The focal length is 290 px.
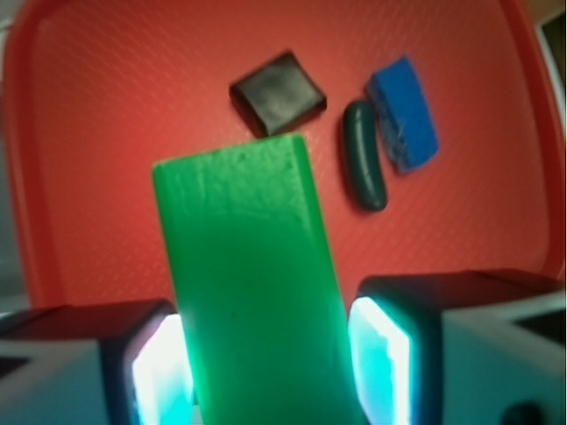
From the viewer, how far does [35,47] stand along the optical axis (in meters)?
0.193

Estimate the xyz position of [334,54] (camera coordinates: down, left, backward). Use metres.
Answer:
(-0.115, -0.046, -0.202)

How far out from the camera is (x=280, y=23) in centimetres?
19.9

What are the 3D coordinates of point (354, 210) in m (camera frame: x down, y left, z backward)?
(-0.005, -0.060, -0.206)

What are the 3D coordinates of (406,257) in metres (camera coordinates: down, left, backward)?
(0.029, -0.099, -0.209)

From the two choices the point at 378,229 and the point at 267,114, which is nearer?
the point at 267,114

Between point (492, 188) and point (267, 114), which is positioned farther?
point (492, 188)

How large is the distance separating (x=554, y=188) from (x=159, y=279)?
309 millimetres

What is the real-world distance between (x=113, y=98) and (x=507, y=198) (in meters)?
0.298

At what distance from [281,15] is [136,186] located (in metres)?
0.157

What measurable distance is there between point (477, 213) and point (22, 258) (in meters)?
0.324

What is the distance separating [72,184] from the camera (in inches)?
7.77

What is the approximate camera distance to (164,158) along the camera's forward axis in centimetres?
20.0

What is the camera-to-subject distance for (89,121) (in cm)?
19.7

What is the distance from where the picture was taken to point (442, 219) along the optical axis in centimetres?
20.9

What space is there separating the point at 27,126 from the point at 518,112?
364mm

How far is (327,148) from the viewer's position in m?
0.204

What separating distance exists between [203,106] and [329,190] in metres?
0.105

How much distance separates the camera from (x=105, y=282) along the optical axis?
20.1 centimetres

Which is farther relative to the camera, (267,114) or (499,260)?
(499,260)

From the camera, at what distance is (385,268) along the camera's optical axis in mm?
208
